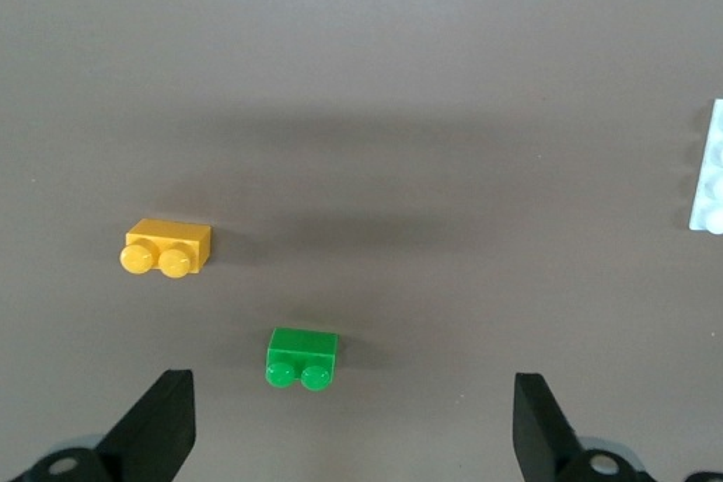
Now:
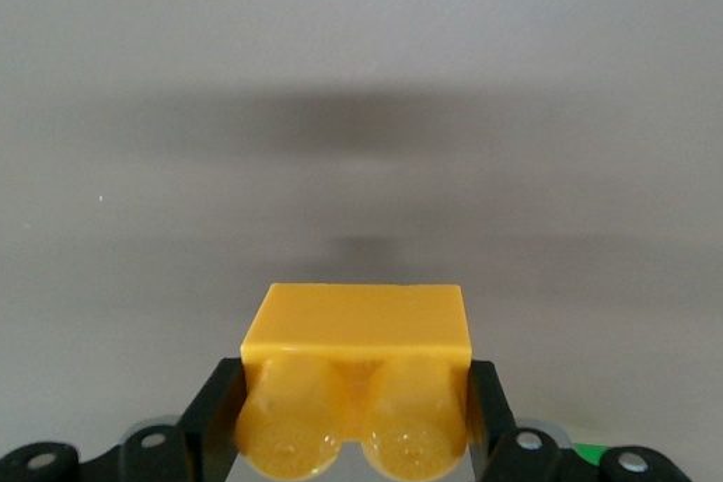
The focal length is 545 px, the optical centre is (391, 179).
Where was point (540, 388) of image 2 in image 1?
[280, 296]
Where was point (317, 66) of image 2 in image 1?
[149, 119]
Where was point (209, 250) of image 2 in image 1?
[94, 212]
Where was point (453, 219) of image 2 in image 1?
[224, 199]
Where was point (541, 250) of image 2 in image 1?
[272, 217]
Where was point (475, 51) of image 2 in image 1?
[228, 114]
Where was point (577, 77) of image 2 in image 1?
[281, 128]
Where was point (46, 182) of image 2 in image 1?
[5, 173]
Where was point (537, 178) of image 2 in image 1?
[266, 179]
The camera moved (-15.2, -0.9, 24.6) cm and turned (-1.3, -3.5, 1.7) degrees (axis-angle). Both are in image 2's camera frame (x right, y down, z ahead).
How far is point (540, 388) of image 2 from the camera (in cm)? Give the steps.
Match in image 1: (280, 296)
Lens distortion: small
Without the rotation = (280, 296) rotated by (1.3, 3.5, -1.7) degrees = (318, 285)
Shift in x = 318 - 540 = -222 px
Pixels from centre = 318 - 391 = -73 px
Depth = (focal length · move right - pixels from centre · move ahead) / shift = (545 · (-15.2) - (-73) · 24.6) / (-222) = (-8284 - (-1795.8)) / (-222) = -6488.2 / (-222) = 29.2 cm
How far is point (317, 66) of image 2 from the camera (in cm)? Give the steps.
Match in image 1: (149, 119)
Lens distortion: small
Without the rotation = (149, 119) rotated by (1.3, 3.5, -1.7) degrees = (185, 115)
Shift in x = 185 - 317 = -132 px
Pixels from centre = 185 - 391 = -206 px
Depth = (focal length · move right - pixels from centre · move ahead) / shift = (545 · (-15.2) - (-206) · 24.6) / (-132) = (-8284 - (-5067.6)) / (-132) = -3216.4 / (-132) = 24.4 cm
